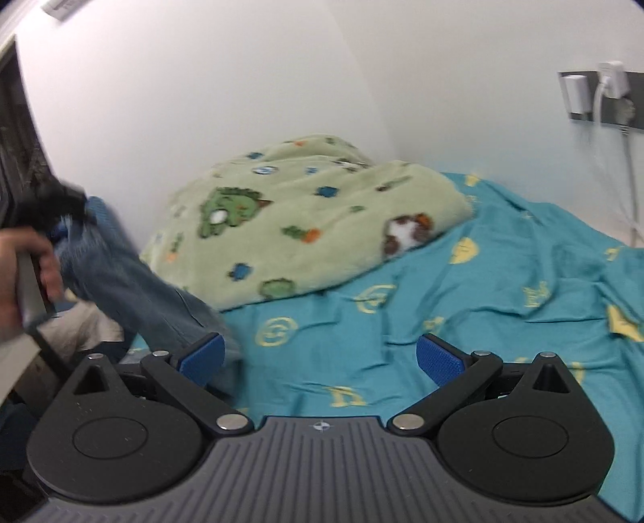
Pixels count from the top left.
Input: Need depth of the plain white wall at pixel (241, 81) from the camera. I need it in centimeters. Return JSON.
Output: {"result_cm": 101.4}
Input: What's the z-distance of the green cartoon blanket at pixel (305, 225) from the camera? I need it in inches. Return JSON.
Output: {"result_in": 25.0}
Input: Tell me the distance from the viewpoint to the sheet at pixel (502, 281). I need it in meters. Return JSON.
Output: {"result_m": 0.350}
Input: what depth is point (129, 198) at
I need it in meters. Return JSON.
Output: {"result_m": 1.104}
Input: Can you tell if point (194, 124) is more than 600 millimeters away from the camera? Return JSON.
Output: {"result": true}
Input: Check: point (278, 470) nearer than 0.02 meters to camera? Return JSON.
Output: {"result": false}
